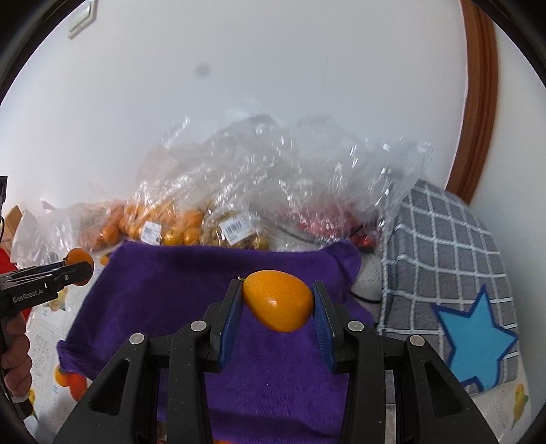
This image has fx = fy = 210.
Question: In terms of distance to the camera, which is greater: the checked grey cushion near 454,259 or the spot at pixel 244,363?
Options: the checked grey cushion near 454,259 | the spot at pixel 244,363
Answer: the checked grey cushion near 454,259

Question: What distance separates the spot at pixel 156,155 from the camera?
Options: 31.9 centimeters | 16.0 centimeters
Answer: 31.9 centimeters

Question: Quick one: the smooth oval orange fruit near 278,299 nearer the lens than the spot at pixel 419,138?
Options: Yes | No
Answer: Yes

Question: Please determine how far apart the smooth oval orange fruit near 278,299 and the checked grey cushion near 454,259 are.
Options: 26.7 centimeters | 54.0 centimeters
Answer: 26.7 centimeters

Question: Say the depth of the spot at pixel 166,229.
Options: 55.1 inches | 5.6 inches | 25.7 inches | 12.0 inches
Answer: 12.0 inches

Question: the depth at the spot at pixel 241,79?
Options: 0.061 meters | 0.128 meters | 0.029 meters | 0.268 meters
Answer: 0.268 meters

